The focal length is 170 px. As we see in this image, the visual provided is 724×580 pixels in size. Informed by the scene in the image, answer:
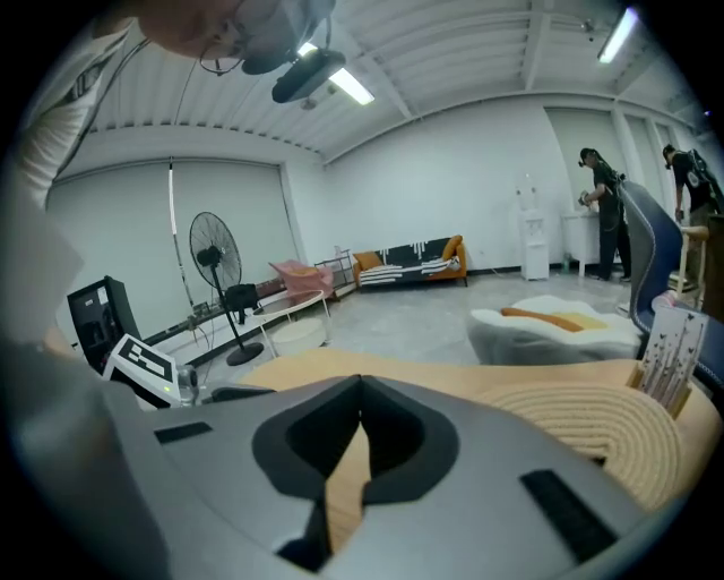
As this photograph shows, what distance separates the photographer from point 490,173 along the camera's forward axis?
75.96 inches

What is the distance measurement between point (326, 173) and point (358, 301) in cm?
281.1

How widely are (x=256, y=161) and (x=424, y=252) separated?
3195 millimetres

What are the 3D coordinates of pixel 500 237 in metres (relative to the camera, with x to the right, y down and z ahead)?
(2.073, -0.796, 2.155)

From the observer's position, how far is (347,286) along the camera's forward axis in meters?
3.099

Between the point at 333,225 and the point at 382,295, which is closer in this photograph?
the point at 382,295

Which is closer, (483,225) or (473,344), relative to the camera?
(473,344)

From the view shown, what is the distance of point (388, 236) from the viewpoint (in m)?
3.057

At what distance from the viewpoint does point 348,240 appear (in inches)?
136.47

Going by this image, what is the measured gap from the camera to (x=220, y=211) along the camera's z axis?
181.8 centimetres

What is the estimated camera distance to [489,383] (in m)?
0.242

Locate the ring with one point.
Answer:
(600, 436)

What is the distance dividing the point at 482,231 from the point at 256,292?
11.240ft

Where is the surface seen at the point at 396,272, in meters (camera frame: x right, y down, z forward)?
(0.456, -0.245, 2.445)

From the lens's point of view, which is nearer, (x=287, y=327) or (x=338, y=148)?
(x=287, y=327)

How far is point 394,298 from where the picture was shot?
232.7cm

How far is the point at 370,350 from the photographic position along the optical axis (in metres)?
1.244

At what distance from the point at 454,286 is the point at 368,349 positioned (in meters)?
1.647
